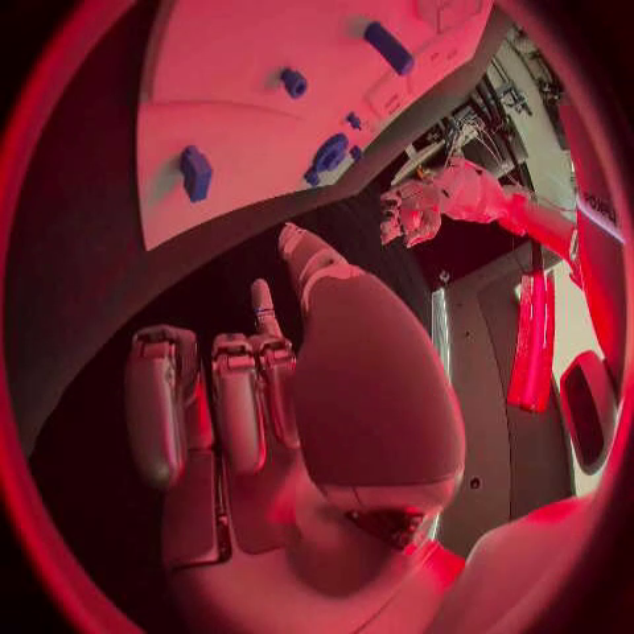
[INFO] greater camera distance (pixel (377, 268), pixel (201, 182)): pixel (377, 268)
[INFO] more distant of pixel (412, 307) / pixel (352, 178): pixel (412, 307)
[INFO] pixel (250, 169) depth (from camera): 15.4 centimeters
[INFO] distance from camera to pixel (418, 258): 230.8 centimeters
[INFO] direct distance pixel (418, 258)–pixel (201, 182): 281.6 centimeters
[INFO] distance from camera to pixel (167, 275): 19.0 centimeters
